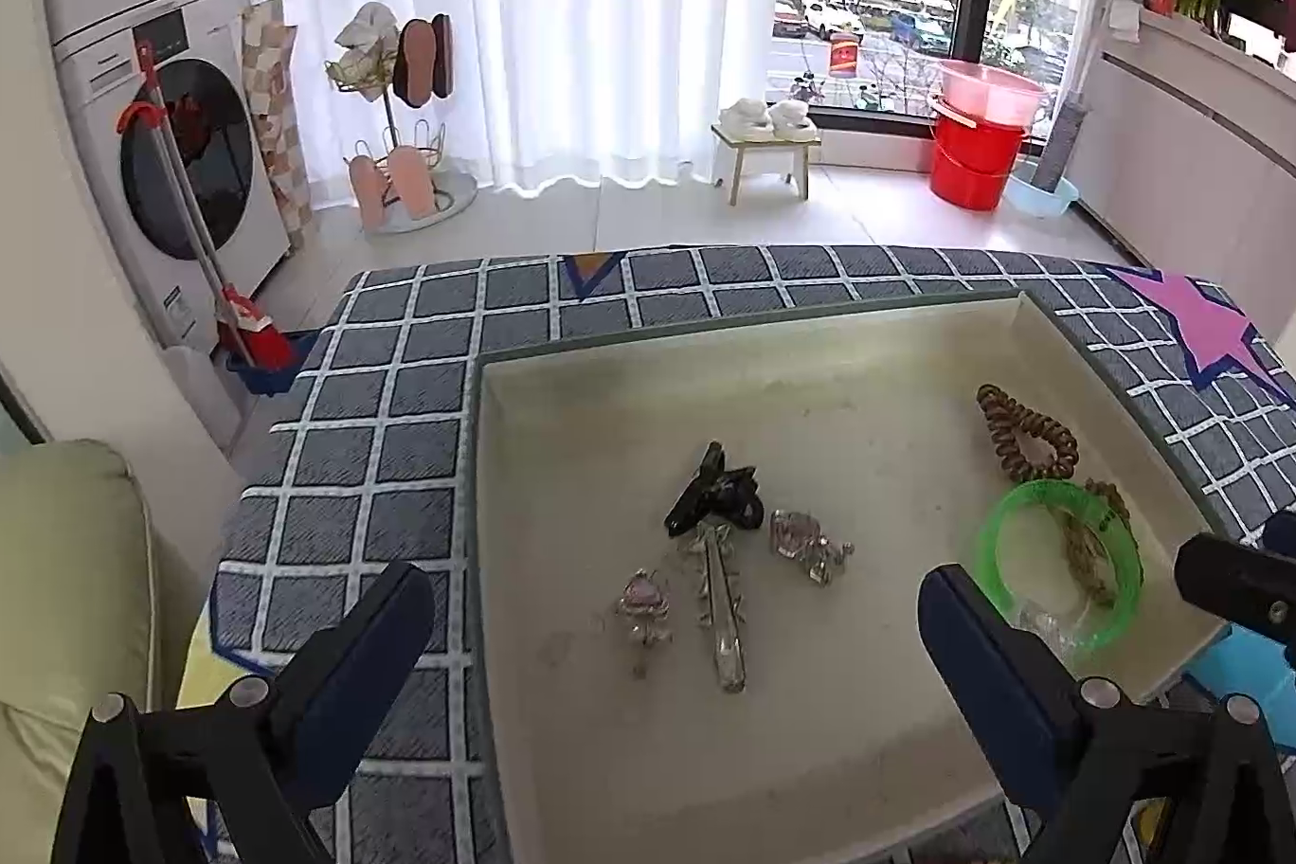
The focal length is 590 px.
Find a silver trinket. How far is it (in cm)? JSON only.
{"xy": [798, 536], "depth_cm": 20.4}
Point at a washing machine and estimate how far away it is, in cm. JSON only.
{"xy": [224, 155], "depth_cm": 106.7}
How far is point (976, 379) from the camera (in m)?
0.274
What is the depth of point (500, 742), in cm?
13.5
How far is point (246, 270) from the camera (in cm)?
121.7
